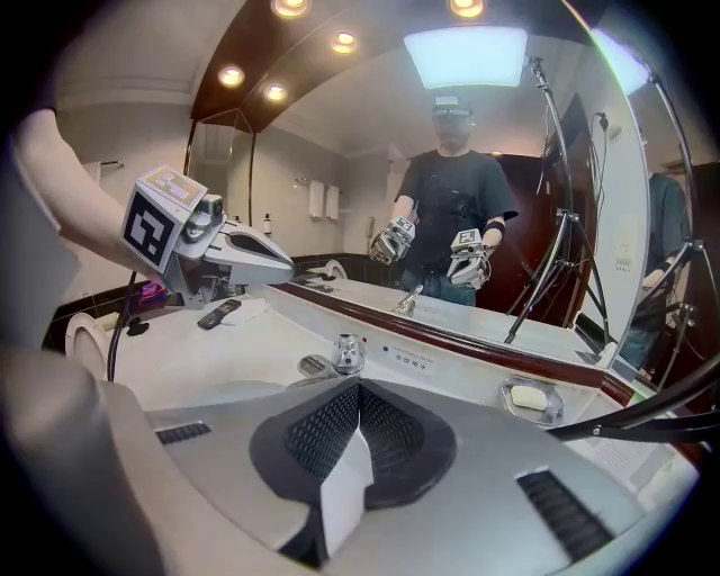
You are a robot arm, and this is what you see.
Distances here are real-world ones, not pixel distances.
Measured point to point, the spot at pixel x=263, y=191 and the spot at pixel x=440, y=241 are 142 centimetres apart.
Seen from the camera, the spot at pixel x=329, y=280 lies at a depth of 114 centimetres.
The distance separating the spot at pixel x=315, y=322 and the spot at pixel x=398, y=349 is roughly 25 centimetres.
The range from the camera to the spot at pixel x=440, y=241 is 75 centimetres.
